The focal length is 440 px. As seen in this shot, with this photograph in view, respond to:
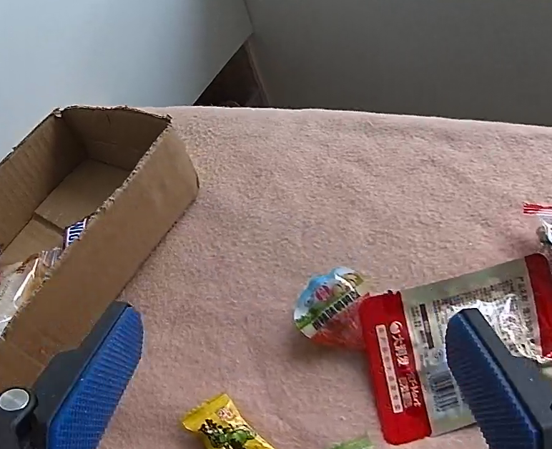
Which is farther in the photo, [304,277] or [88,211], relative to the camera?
[88,211]

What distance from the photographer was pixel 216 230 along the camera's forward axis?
0.986ft

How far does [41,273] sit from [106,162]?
0.151 metres

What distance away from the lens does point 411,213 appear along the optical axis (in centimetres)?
26.7

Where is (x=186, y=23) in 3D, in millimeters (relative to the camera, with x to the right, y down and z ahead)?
(-142, -311, 629)

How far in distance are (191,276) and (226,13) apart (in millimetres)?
600

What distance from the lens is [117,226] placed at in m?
0.262

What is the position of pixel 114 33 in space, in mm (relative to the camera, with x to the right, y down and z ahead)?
(-212, -243, 505)

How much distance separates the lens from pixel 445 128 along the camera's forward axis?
30.5 centimetres

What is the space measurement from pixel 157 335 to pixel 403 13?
2.119ft

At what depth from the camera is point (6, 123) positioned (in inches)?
15.44

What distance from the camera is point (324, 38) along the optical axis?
0.756m

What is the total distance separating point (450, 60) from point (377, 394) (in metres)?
0.660

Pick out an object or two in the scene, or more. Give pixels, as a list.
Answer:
- red packet (437,347)

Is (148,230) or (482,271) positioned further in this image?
(148,230)

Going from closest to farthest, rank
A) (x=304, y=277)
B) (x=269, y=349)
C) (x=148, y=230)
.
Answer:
(x=269, y=349) → (x=304, y=277) → (x=148, y=230)

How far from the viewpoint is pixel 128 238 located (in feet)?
0.899

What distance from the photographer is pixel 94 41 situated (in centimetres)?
47.7
